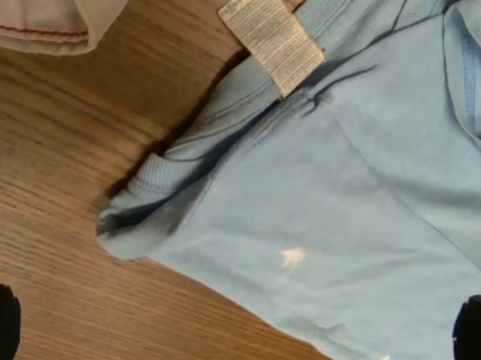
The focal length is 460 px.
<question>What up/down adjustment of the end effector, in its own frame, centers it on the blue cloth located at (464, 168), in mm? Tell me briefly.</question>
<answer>Move 49mm down.</answer>
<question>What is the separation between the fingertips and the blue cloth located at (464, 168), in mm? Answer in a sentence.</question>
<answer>Measured at the fingertips, my distance to the blue cloth located at (464, 168) is 202mm.</answer>
